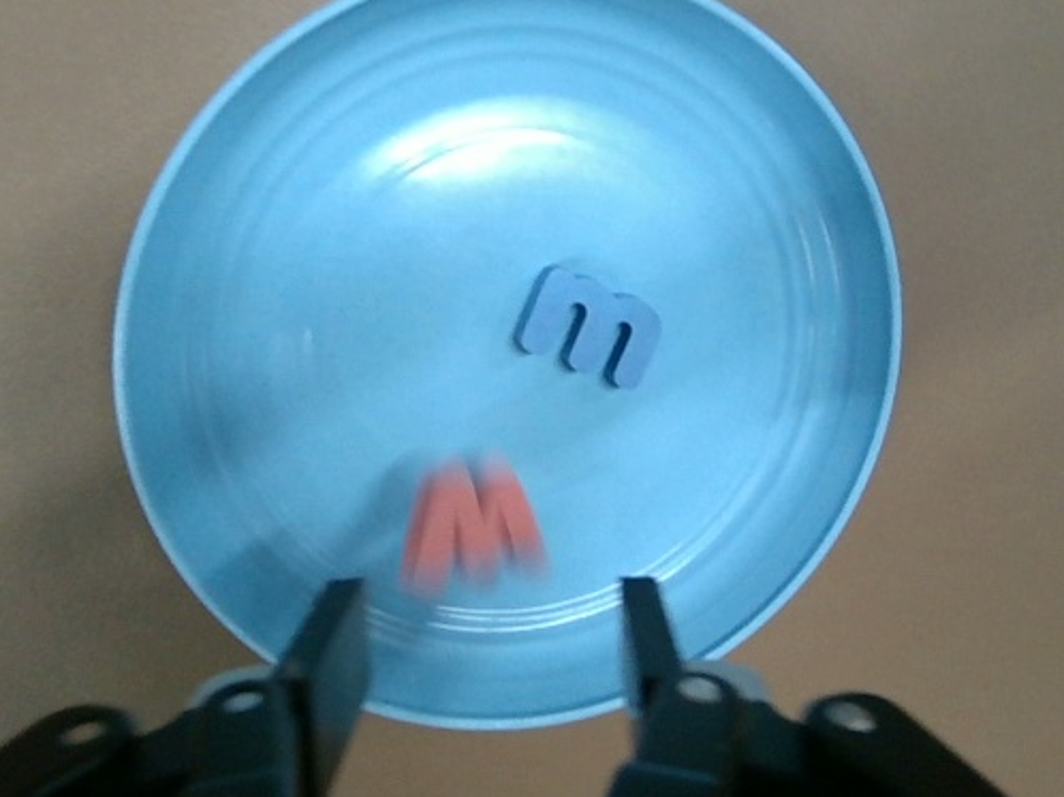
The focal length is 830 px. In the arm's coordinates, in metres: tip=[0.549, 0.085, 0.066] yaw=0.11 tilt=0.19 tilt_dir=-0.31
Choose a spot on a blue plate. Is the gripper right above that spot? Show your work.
Blue plate: pixel (479, 127)
Where the gripper would land: (464, 488)
Gap right in the picture ~ 0.007 m
Gap up in the picture ~ 0.096 m
Picture right, in the arm's axes = (cos(yaw), sin(yaw)) = (cos(0.11), sin(0.11)) = (0.994, 0.110)
Picture up, in the arm's axes = (-sin(yaw), cos(yaw)) = (-0.110, 0.994)
Move = gap right * picture right + gap up * picture up = 0.007 * (0.994, 0.110) + 0.096 * (-0.110, 0.994) = (-0.004, 0.096) m
Target = tip + move = (0.549, 0.085) + (-0.004, 0.096) = (0.545, 0.181) m
Length of the move = sqrt((-0.004)**2 + 0.096**2) = 0.096 m
Lined up (within 0.02 m)? 0.096 >= 0.02, so no
